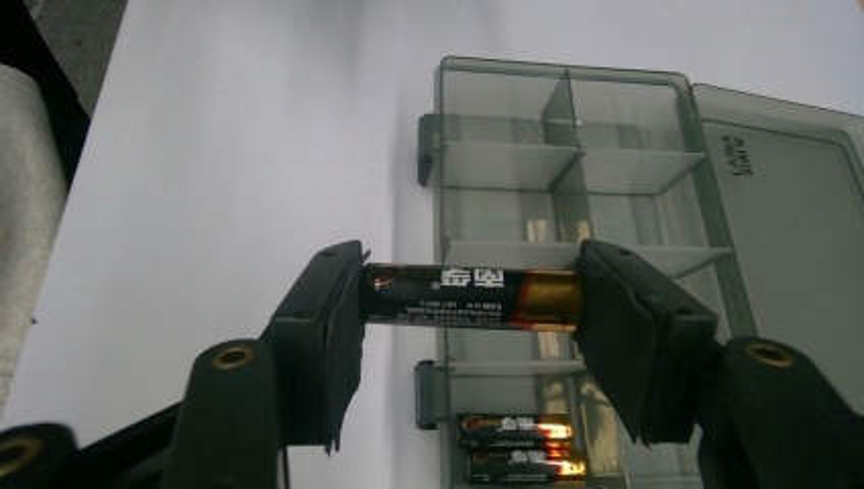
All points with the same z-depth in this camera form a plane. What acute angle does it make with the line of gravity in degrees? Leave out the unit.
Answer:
69
